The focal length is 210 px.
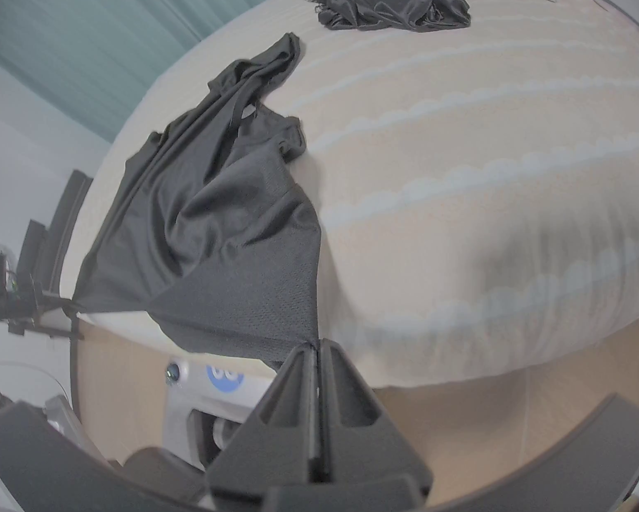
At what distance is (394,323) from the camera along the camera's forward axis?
0.374 ft

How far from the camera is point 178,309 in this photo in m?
0.164

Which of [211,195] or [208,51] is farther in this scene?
[208,51]

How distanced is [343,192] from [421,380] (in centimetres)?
13.0

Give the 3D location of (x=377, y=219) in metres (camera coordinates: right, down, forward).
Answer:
(0.036, -0.022, 0.131)

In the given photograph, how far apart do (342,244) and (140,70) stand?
2.179 m

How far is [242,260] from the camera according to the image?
15.5 centimetres

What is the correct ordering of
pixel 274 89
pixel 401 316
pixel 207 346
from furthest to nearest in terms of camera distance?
pixel 274 89 > pixel 207 346 > pixel 401 316

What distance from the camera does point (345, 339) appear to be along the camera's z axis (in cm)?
12.3

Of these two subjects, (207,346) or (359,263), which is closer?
(359,263)

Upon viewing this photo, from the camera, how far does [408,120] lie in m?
0.139

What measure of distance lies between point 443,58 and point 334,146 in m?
0.154

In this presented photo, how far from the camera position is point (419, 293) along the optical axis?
0.367ft

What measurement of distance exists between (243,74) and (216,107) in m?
0.063

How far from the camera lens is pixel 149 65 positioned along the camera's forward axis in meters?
0.958

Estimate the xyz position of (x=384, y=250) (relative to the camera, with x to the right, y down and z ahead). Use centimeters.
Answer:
(3.8, -0.3, 12.5)

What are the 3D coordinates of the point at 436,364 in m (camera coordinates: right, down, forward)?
(0.066, 0.062, 0.106)

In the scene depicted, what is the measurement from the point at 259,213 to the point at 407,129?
13.0cm

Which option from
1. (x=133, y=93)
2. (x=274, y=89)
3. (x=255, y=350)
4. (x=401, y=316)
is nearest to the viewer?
(x=401, y=316)

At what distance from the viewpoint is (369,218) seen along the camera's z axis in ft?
0.436

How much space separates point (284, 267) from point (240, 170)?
88 millimetres

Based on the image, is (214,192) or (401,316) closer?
(401,316)

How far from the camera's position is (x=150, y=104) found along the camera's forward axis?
59.4cm
